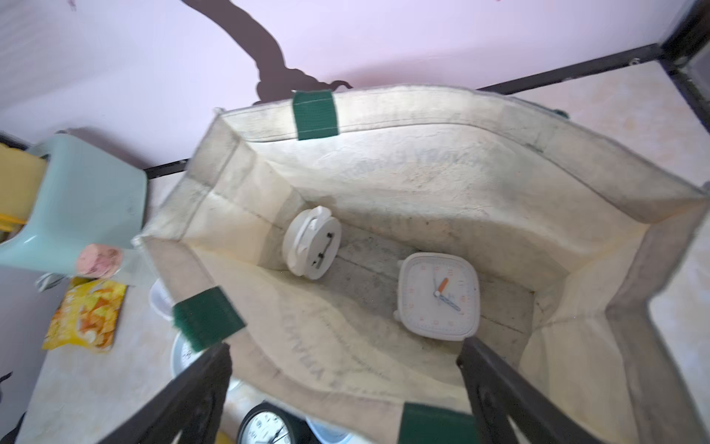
Prompt: Would you say the round white clock at 312,243 is left or right of the gripper? Reply in plain English.
Response: I'm going with left.

Prompt: Please give the three-axis offset from the jaws to the bag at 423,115. Reply in plain English.
Response: Shift 6.0 cm to the right, 6.4 cm up and 14.8 cm forward.

Prompt: Are my fingertips within 17 cm of the square white clock at 440,295? Return a boolean.
Response: False

Prompt: The round white clock at 312,243: still ahead of the fingertips after they advance 40 cm in the direction they face? Return a boolean.
Response: False

